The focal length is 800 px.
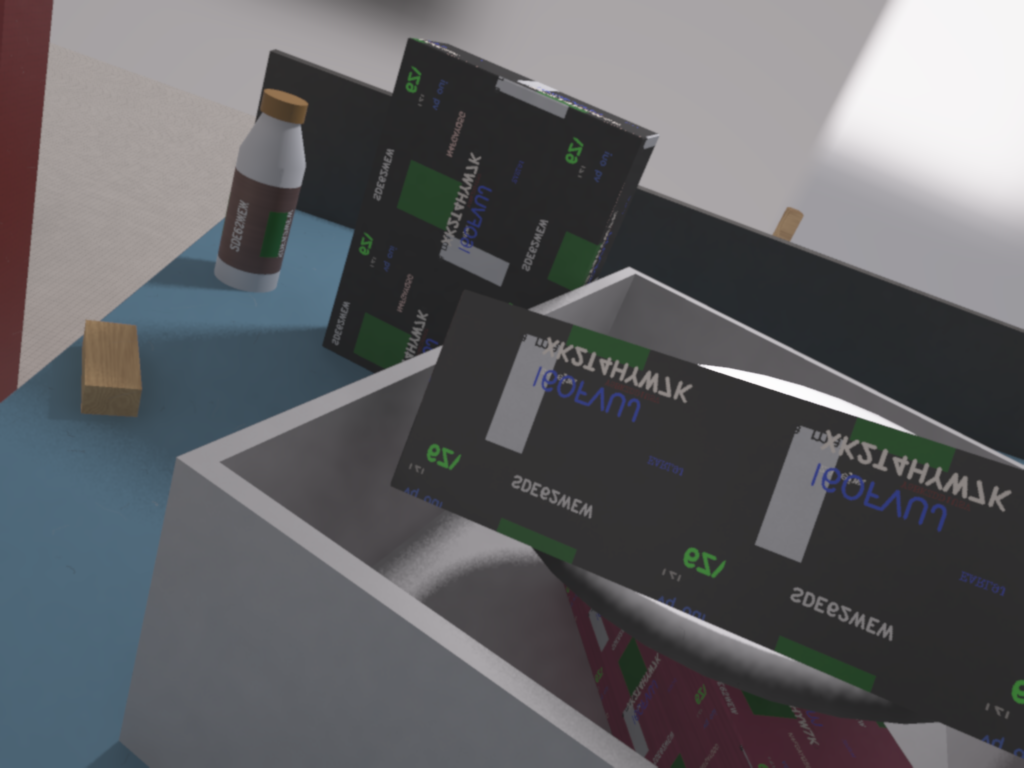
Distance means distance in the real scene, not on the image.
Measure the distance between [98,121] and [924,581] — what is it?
13.104ft

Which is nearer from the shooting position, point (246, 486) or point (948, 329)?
point (246, 486)

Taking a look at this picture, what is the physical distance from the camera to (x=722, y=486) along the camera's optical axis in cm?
23.4

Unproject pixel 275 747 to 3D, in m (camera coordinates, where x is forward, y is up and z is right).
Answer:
(0.233, -0.106, -0.069)

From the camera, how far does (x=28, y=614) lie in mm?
299

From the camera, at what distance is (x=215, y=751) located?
247 millimetres

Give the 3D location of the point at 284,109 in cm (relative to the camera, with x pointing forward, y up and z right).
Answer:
(54.2, 18.7, -15.5)

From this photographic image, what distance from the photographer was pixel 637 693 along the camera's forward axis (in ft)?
1.087

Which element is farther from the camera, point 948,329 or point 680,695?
point 948,329

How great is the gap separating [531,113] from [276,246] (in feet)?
0.757

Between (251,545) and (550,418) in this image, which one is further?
(550,418)

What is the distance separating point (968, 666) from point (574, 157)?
13.17 inches

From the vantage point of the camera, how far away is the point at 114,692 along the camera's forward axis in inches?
11.18

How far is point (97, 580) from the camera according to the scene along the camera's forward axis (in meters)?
0.323

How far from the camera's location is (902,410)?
1.644 feet

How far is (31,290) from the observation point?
7.014 ft

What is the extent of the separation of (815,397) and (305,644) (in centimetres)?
34.1
